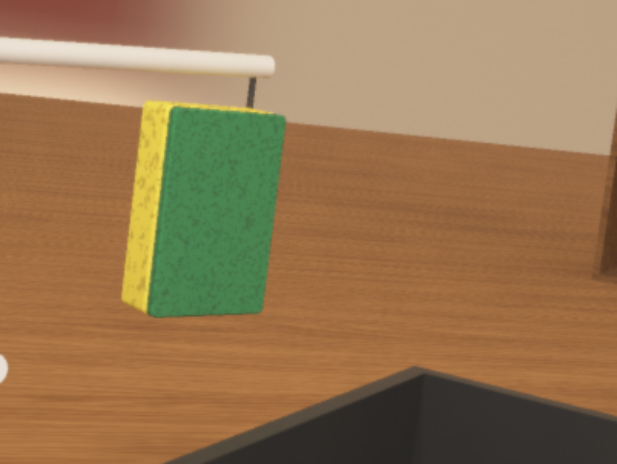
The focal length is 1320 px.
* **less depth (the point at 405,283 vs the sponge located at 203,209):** the sponge located at 203,209
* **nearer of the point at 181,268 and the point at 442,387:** the point at 442,387
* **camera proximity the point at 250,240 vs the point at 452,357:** the point at 250,240
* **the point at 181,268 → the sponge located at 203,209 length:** 2.8 centimeters
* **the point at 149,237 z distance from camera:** 58.9 centimeters
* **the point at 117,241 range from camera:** 191.9 centimeters
